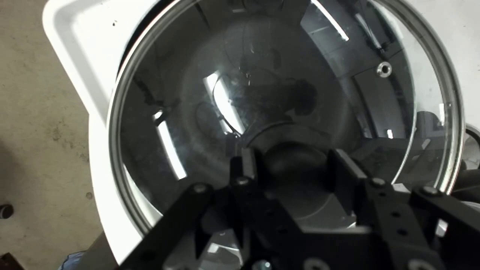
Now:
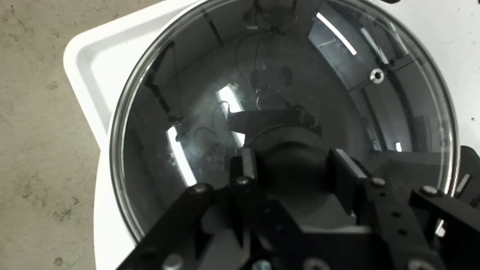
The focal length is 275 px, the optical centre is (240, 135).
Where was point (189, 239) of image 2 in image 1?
on the gripper
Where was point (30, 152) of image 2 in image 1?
[54, 99]
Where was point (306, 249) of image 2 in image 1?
on the gripper
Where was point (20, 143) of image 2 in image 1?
[45, 91]
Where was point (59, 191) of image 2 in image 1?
[84, 135]
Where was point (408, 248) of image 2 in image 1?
on the gripper
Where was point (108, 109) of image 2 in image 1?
[90, 69]
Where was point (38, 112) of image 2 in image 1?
[57, 61]
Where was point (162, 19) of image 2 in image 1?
out of view
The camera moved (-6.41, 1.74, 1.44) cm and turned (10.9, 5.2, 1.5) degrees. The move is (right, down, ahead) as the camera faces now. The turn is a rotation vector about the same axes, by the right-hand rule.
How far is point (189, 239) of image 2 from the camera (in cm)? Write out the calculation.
Match in image 1: it moves with the camera, so can't triangulate
Depth ≈ 9.6 cm
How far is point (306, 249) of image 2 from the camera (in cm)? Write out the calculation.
Match in image 1: it moves with the camera, so can't triangulate
Depth ≈ 7.8 cm
